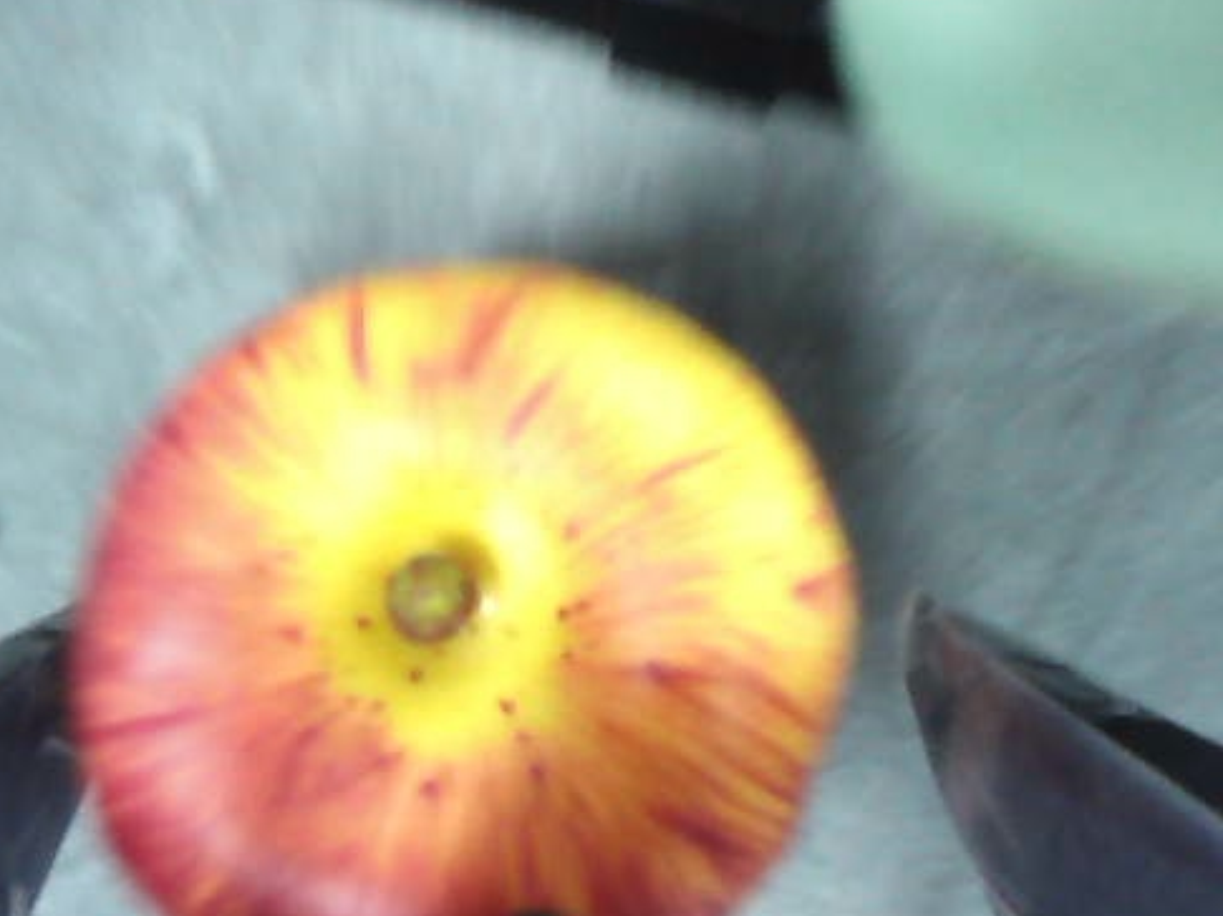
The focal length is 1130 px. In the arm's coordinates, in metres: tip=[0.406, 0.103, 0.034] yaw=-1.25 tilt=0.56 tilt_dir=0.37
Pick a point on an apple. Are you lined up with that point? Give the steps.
Apple: pixel (462, 614)
Spot straight below the gripper: (518, 624)
Offset right in the picture ≈ -0.004 m
Offset up in the picture ≈ 0.001 m
Picture right, in the arm's axes = (cos(yaw), sin(yaw)) = (cos(-1.25), sin(-1.25)) = (0.315, -0.949)
Picture up, in the arm's axes = (-sin(yaw), cos(yaw)) = (0.949, 0.315)
Move = offset right * picture right + offset up * picture up = -0.004 * (0.315, -0.949) + 0.001 * (0.949, 0.315) = (0.000, 0.004) m
Goal = tip + move = (0.406, 0.103) + (0.000, 0.004) = (0.406, 0.107) m
Distance to move = sqrt(0.000^2 + 0.004^2) = 0.004 m
Lined up (within 0.02 m)? 0.004 < 0.02, so yes
